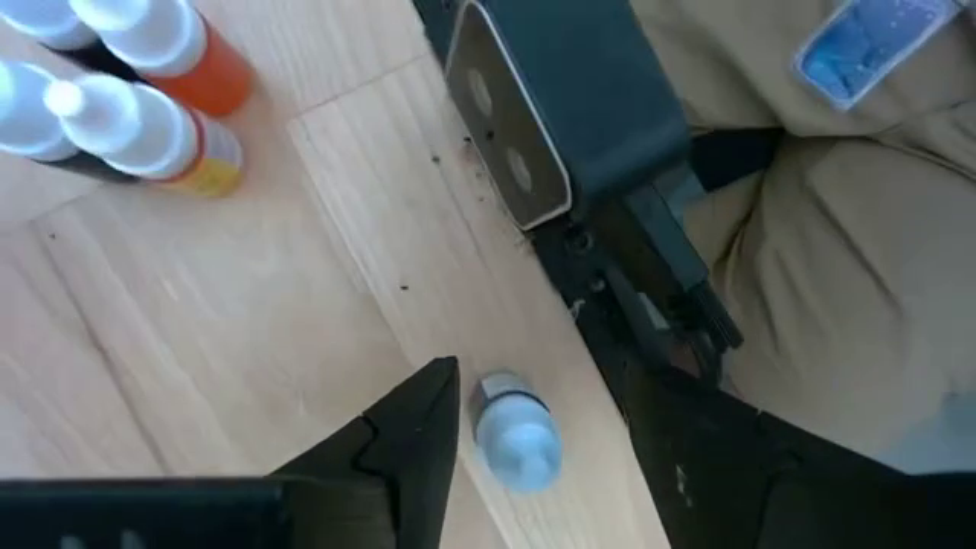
- Give the sideways, vertical and forward/back distances from the fingertips to the small blue-capped bottle at [516, 435]. Use a full sentence.
- The arm brings its fingertips to the small blue-capped bottle at [516, 435] by translating the gripper 0.6 cm to the left, 0.3 cm down and 2.1 cm back.
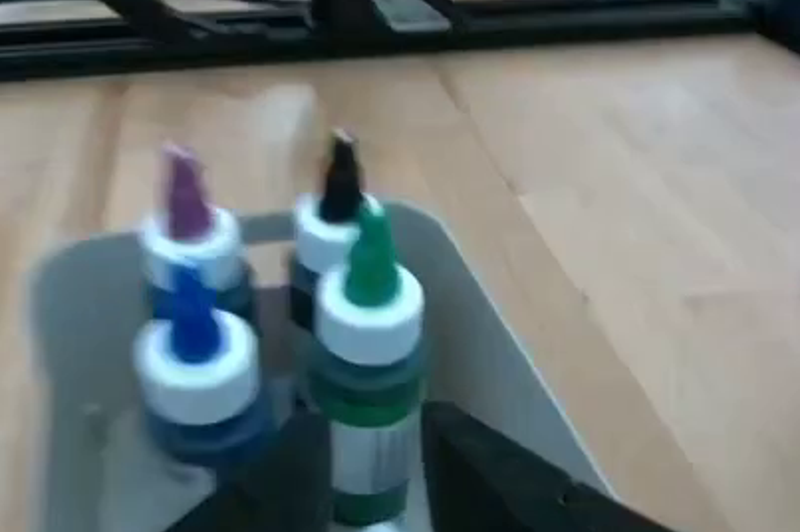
- Give the sideways, vertical and forward/back distances from the fingertips to the black-tipped bottle at [338, 207]. Use a full sentence.
- The arm brings its fingertips to the black-tipped bottle at [338, 207] by translating the gripper 0.4 cm to the left, 1.9 cm up and 8.8 cm forward.
